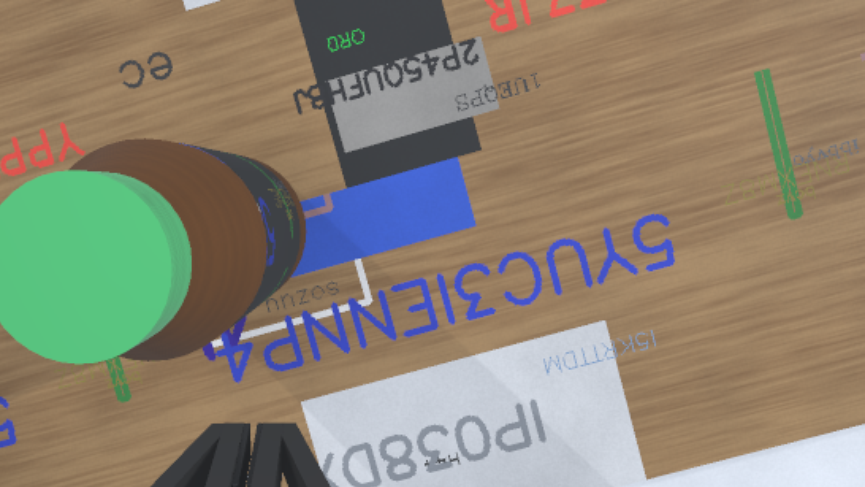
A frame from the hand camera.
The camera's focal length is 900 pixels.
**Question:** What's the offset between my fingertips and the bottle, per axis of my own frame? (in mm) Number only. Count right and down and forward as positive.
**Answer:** (-20, -15, 34)

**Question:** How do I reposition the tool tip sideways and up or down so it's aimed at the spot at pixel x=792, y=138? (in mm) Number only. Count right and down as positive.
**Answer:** (139, -14)

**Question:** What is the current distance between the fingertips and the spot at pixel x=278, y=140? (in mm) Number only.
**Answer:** 160

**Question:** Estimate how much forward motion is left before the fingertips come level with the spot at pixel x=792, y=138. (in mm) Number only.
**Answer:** 149

